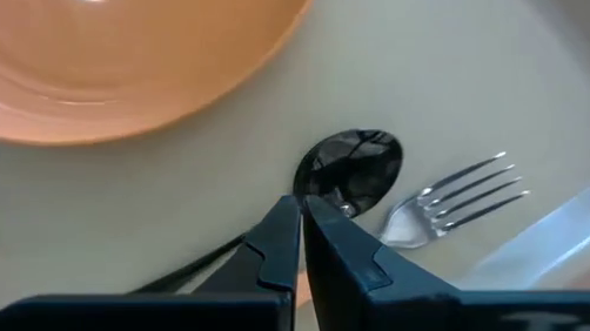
From the viewpoint of this photo, the point at column 327, row 94 is 200 millimetres away.
The z-distance from the camera to the dark spoon at column 350, row 166 is 189 millimetres.
The Euclidean distance from the point at column 308, row 85 to the dark spoon at column 350, row 166 measures 48 millimetres.
The distance between the lens and the pink-handled fork at column 408, row 225 is 194 millimetres.
The point at column 133, row 275 appears at a camera distance of 181 millimetres.
